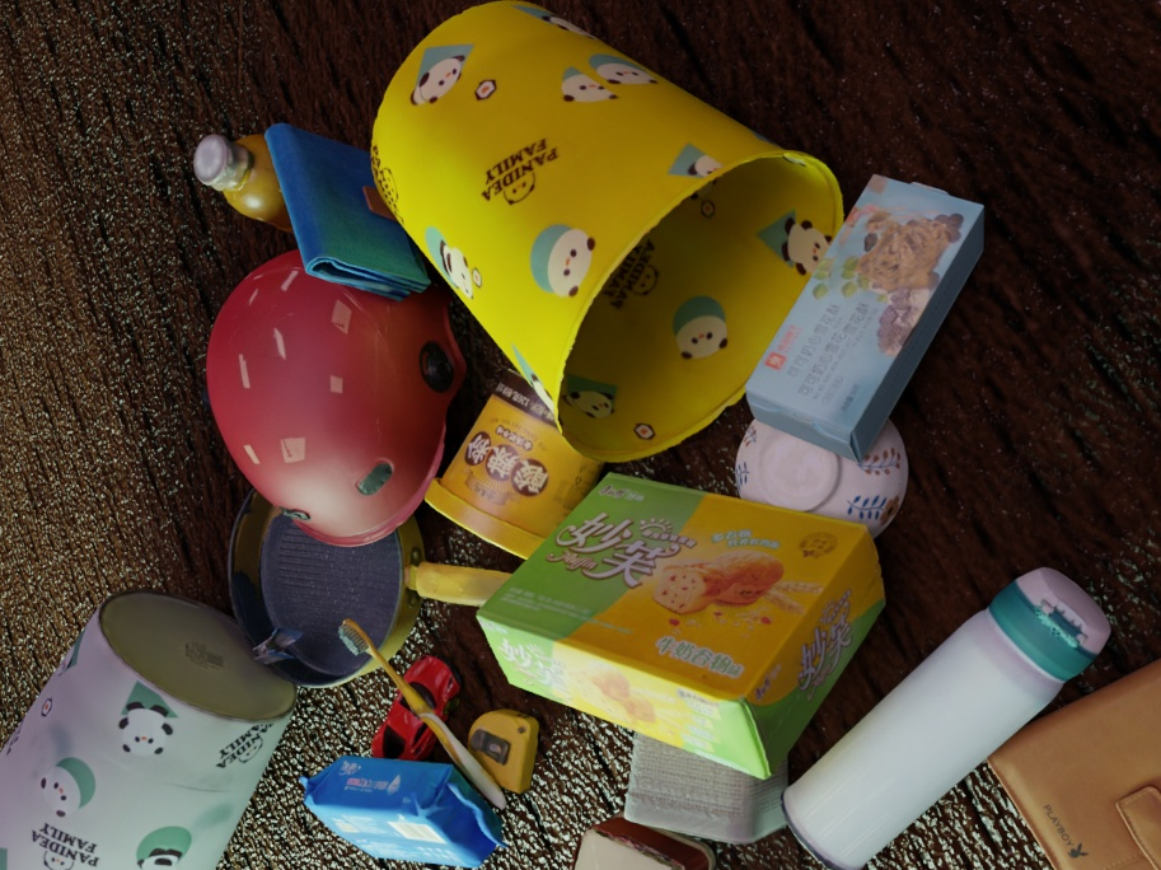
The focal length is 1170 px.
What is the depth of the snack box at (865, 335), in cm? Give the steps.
Opposite edges: (936, 188), (794, 437)
Real size ~ 17.8 cm
Size in the image = sqrt((936 - 794)**2 + (437 - 188)**2) = 287 px
Depth = focal length * real size / size in the image = 1170 * 17.8 / 287 = 72.6 cm
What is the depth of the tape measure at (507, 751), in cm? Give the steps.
Opposite edges: (508, 709), (508, 791)
Real size ~ 6.4 cm
Size in the image = 791 - 709 = 82 px
Depth = focal length * real size / size in the image = 1170 * 6.4 / 82 = 91.3 cm
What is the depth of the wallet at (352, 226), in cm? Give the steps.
Opposite edges: (291, 125), (378, 295)
Real size ~ 14.1 cm
Size in the image = sqrt((378 - 291)**2 + (295 - 125)**2) = 191 px
Depth = focal length * real size / size in the image = 1170 * 14.1 / 191 = 86.4 cm
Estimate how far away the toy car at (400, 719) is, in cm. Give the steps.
Opposite edges: (442, 659), (396, 758)
Real size ~ 8.9 cm
Size in the image = sqrt((442 - 396)**2 + (758 - 659)**2) = 109 px
Depth = focal length * real size / size in the image = 1170 * 8.9 / 109 = 95.5 cm
